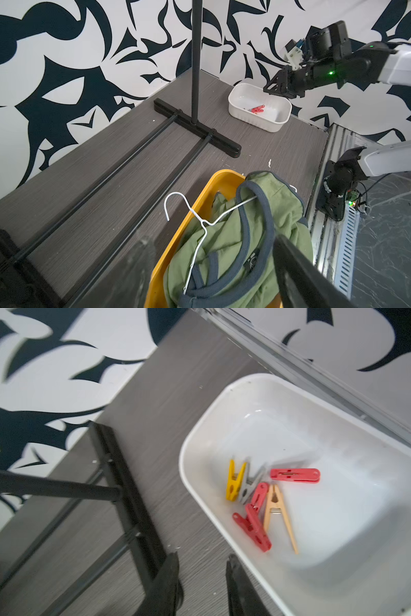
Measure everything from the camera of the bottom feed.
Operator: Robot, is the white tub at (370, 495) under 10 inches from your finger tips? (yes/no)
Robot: Yes.
